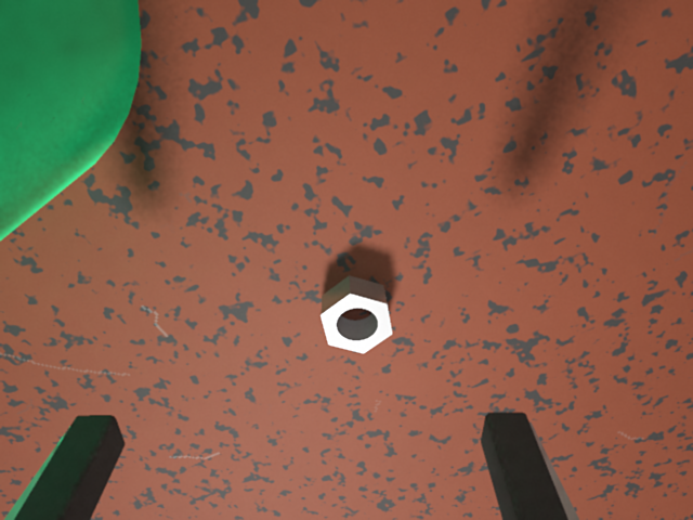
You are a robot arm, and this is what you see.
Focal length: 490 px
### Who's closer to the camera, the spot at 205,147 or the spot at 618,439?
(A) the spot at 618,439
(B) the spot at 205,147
B

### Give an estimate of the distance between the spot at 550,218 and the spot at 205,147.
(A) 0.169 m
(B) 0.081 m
B

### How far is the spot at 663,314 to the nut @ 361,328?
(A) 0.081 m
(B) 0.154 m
A

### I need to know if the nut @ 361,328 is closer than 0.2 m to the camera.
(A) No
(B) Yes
B

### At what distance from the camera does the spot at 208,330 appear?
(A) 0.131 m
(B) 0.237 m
A

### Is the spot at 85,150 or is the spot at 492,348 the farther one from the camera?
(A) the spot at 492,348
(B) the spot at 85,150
A

